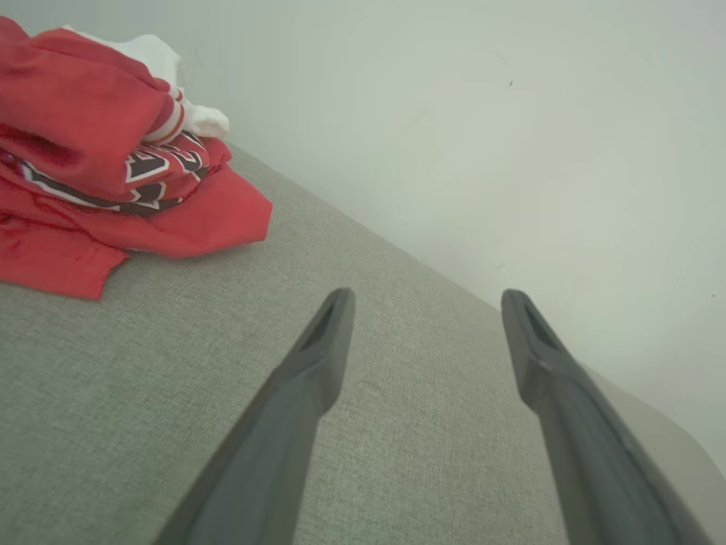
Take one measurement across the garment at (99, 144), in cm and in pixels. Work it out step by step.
Actual size ~ 12.7 cm
Edge pixels: (99, 40), (99, 296)
Size in the image = 296 - 40 = 256 px
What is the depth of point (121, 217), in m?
0.207
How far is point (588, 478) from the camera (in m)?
0.061
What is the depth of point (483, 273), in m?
0.686
